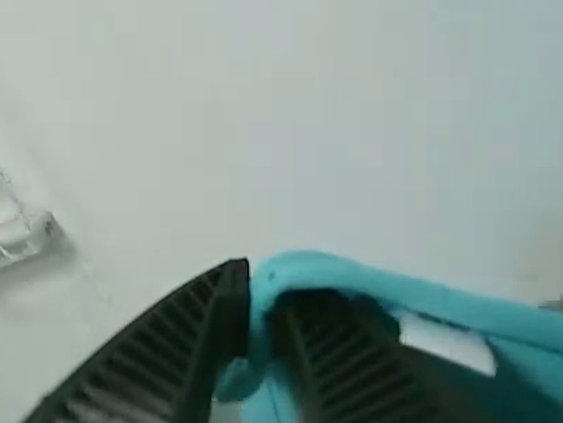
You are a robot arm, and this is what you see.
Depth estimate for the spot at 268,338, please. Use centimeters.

About 12.5 cm from the camera.

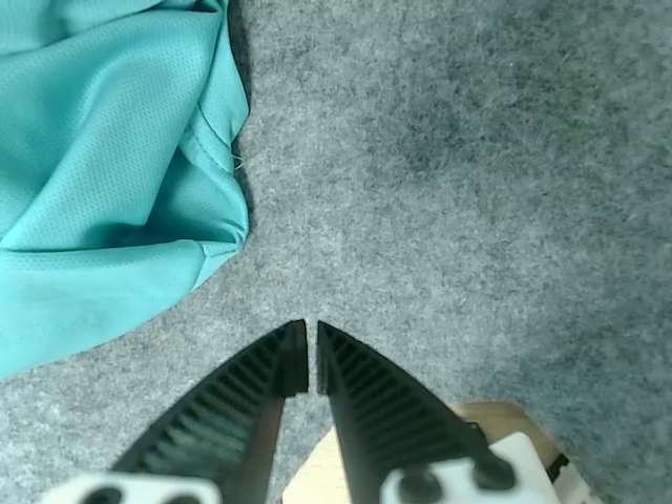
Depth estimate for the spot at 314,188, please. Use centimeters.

About 20.6 cm from the camera.

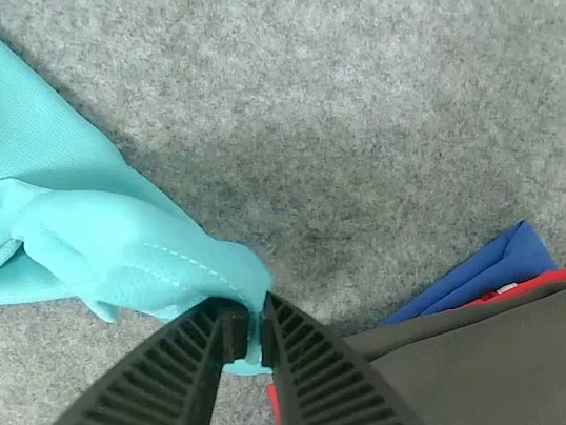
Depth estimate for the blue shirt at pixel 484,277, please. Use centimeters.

About 24.7 cm from the camera.

